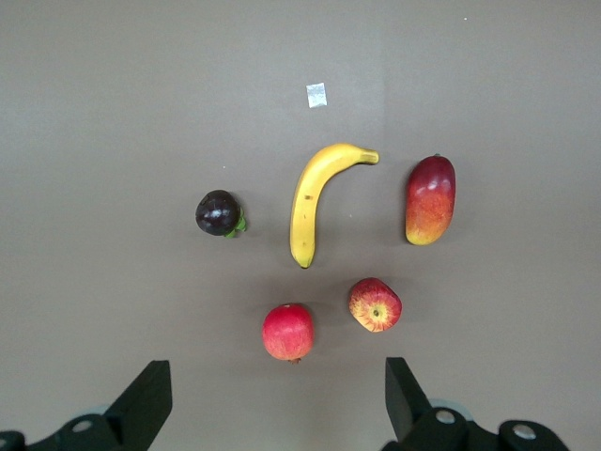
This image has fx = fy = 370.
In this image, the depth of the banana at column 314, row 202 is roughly 49.4 centimeters.
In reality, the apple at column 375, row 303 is 7.5 centimeters wide.
